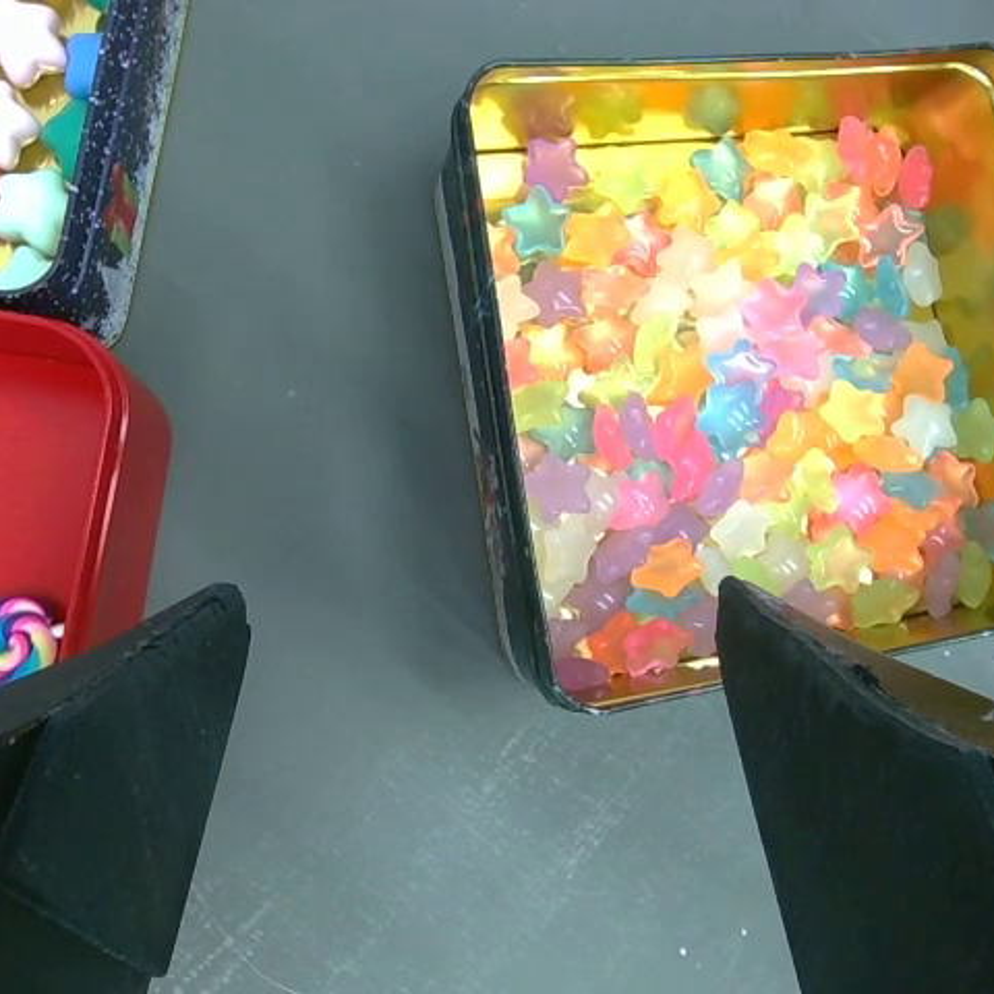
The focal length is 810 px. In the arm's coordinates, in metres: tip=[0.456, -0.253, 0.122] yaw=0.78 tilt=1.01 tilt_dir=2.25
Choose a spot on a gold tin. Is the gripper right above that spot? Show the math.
Gold tin: pixel (955, 102)
Going straight down, the gripper lands at: (428, 602)
Error right in the image: about 0.161 m
Error up in the image: about 0.156 m
Image right, in the arm's axes = (cos(yaw), sin(yaw)) = (cos(0.78), sin(0.78)) = (0.711, 0.703)
Image up, in the arm's axes = (-sin(yaw), cos(yaw)) = (-0.703, 0.711)
Move = error right * image right + error up * image up = 0.161 * (0.711, 0.703) + 0.156 * (-0.703, 0.711) = (0.005, 0.224) m
Target = tip + move = (0.456, -0.253) + (0.005, 0.224) = (0.461, -0.029) m
Distance to move = sqrt(0.005^2 + 0.224^2) = 0.224 m
Lined up (within 0.02 m)? 0.224 >= 0.02, so no
